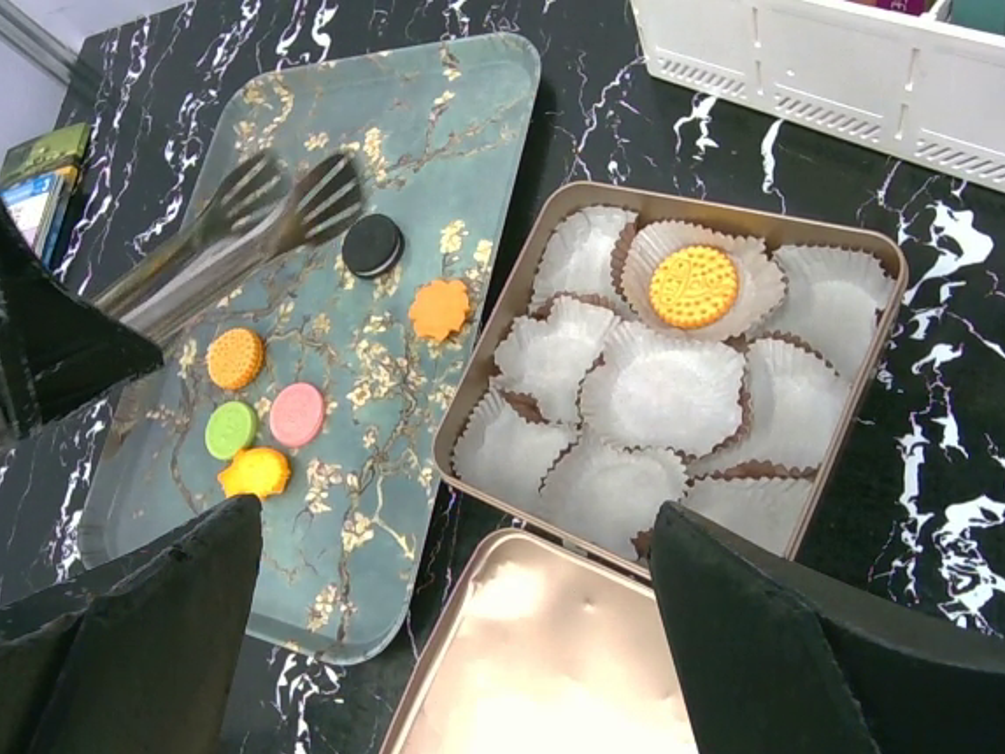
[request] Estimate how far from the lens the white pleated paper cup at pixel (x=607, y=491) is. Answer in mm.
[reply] 355 millimeters
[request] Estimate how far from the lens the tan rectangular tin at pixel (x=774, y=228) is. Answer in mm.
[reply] 339 millimeters
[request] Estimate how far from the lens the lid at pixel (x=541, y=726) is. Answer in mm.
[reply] 361 millimeters
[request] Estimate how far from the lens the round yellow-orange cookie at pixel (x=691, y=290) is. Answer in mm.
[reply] 378 millimeters
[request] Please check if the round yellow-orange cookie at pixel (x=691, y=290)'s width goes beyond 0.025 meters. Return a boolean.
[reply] true
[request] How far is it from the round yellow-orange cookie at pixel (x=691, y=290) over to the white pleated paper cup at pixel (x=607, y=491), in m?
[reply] 0.123 meters
